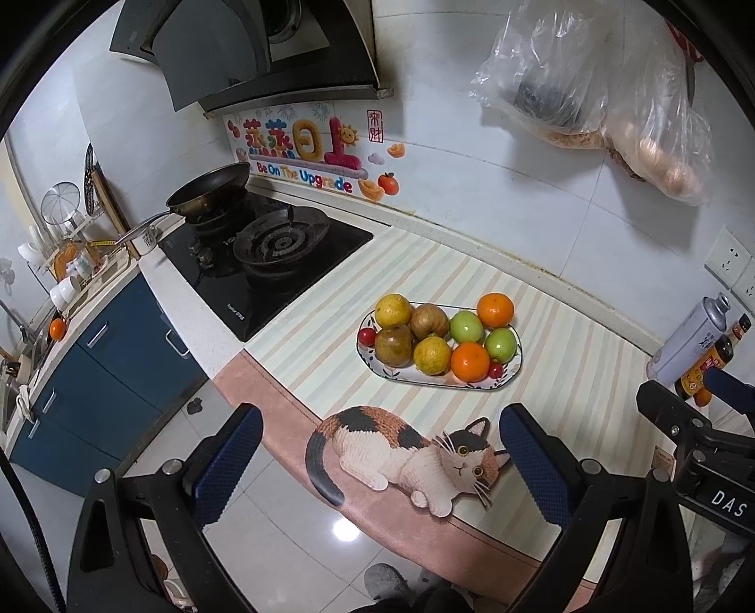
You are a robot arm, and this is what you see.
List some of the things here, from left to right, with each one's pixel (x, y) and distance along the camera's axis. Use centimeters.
black gas stove: [201, 250], 67.3 cm
black frying pan: [219, 188], 68.9 cm
small red fruit: [366, 336], 45.9 cm
small red fruit: [387, 181], 65.1 cm
yellow fruit: [393, 310], 46.0 cm
brown fruit: [393, 345], 42.4 cm
brown fruit: [427, 319], 44.8 cm
yellow fruit: [432, 355], 41.6 cm
green fruit: [465, 326], 45.1 cm
orange fruit: [470, 361], 41.1 cm
orange fruit: [495, 310], 44.6 cm
small red fruit: [495, 369], 42.5 cm
green fruit: [500, 344], 42.4 cm

